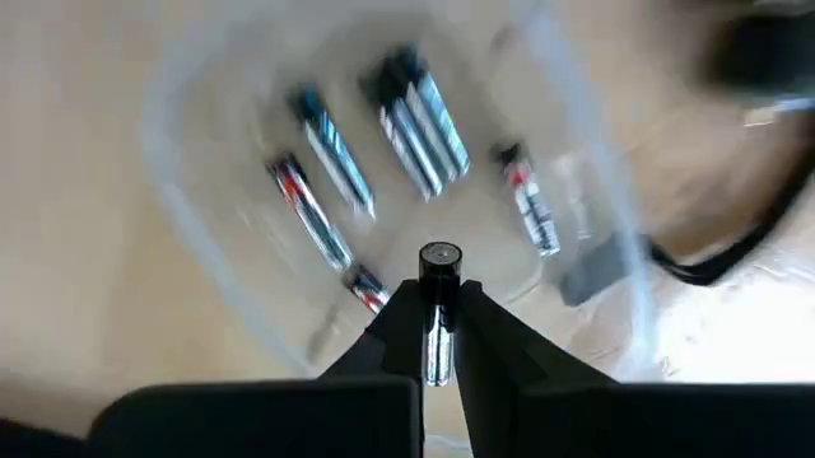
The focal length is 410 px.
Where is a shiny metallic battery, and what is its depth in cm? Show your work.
Location: (326, 141)
Endpoints: (298, 90), (366, 213)
Size in the image = √((366 - 298)² + (213 - 90)²) = 141 px
Real size ≈ 4.5 cm
Distance from the camera = focal length × real size / size in the image = 410 × 4.5 / 141 = 13.1 cm
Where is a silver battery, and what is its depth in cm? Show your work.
Location: (284, 169)
Endpoints: (278, 159), (345, 269)
Size in the image = √((345 - 278)² + (269 - 159)²) = 129 px
Real size ≈ 4.5 cm
Distance from the camera = focal length × real size / size in the image = 410 × 4.5 / 129 = 14.3 cm
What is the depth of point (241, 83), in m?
0.12
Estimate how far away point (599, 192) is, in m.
0.15
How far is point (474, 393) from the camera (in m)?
0.09
